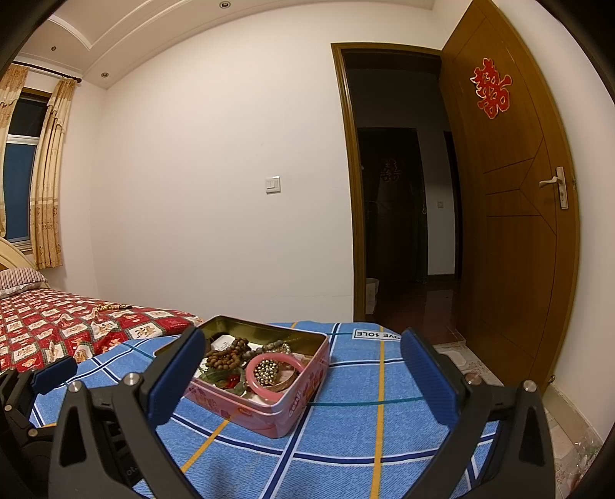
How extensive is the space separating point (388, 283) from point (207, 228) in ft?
7.480

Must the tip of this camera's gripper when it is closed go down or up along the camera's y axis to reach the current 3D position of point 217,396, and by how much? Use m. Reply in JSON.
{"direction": "down", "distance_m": 0.100}

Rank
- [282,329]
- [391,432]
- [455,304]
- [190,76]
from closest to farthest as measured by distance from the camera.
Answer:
[391,432] → [282,329] → [190,76] → [455,304]

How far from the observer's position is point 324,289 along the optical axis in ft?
4.510

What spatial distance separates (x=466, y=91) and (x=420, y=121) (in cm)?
188.7

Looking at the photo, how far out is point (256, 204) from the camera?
1.353m

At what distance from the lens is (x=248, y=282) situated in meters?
1.439

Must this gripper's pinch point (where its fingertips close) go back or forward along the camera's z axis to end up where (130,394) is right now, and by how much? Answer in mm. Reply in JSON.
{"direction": "back", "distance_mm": 77}

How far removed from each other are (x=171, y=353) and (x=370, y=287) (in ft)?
6.603

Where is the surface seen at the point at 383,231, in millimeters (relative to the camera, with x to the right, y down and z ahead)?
(1019, -375, 2754)

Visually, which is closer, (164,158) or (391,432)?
(391,432)

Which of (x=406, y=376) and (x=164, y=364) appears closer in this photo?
(x=164, y=364)

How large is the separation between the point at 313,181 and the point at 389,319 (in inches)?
53.15

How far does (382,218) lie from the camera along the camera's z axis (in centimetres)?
273.3

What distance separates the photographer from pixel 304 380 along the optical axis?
22.3cm

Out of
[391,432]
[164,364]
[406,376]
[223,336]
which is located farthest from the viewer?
[223,336]

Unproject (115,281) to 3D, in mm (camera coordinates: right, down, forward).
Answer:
(-1687, 173, 1655)

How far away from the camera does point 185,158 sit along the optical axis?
4.506ft

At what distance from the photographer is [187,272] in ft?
4.928

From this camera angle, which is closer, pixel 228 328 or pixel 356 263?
pixel 228 328

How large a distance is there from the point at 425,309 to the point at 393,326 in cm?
58.9

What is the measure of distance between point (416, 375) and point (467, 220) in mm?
1608

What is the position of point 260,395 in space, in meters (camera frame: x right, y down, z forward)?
(-0.044, 0.146, 0.226)

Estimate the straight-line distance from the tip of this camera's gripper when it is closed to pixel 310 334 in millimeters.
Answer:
198

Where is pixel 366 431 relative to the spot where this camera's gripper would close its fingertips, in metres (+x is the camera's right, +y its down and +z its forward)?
(0.062, 0.125, 0.047)

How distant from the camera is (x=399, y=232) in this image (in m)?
2.729

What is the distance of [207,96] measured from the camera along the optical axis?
4.178 feet
